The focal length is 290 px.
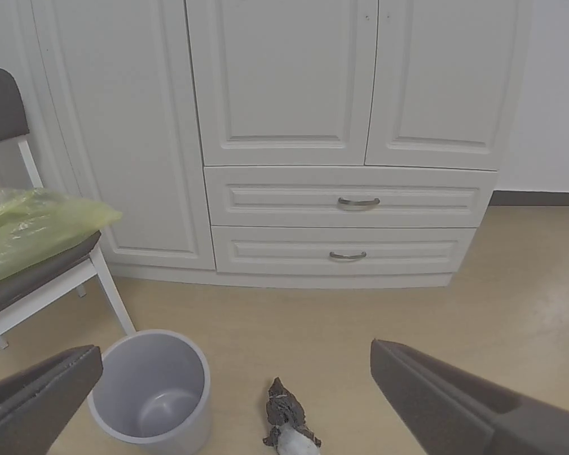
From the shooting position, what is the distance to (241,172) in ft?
2.343

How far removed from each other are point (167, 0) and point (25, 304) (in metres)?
0.663

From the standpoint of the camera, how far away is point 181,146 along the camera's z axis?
66.7 cm

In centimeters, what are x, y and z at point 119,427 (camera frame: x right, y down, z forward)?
(-30.7, 41.0, 46.1)

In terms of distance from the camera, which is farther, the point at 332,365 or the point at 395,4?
the point at 332,365

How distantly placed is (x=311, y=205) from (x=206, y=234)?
31.2cm

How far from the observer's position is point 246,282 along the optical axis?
0.956 meters

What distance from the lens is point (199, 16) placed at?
49.3 cm

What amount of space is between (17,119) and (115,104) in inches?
10.54

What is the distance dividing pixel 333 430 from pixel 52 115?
1.066 meters

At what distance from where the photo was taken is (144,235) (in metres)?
0.835

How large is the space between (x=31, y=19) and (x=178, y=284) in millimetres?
917

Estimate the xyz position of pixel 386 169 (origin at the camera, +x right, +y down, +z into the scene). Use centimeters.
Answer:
(25.8, -13.9, 71.9)

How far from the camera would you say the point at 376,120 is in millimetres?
644

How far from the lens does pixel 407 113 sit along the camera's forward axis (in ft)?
2.081

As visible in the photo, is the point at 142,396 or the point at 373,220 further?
the point at 373,220

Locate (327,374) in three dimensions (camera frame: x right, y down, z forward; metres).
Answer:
(0.123, 0.383, 0.739)

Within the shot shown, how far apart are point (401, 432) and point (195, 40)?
3.269 ft

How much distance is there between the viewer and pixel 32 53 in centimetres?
48.5

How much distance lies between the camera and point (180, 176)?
717 mm

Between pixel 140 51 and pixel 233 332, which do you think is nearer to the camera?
pixel 140 51
